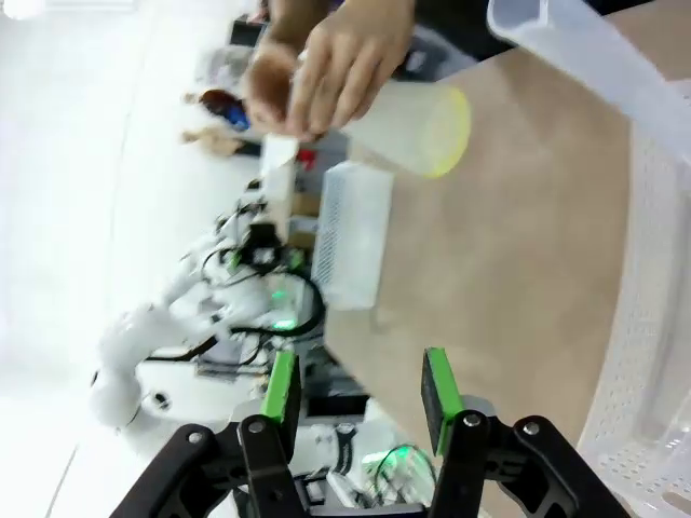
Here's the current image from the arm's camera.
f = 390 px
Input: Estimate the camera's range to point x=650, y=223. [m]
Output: 0.220
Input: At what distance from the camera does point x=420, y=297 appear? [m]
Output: 0.611
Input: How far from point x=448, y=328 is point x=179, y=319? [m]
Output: 0.550
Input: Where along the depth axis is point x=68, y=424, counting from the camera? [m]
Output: 2.745
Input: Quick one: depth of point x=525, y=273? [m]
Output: 0.410
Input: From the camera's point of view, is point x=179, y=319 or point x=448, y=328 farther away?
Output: point x=179, y=319
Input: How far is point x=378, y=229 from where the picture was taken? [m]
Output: 0.742
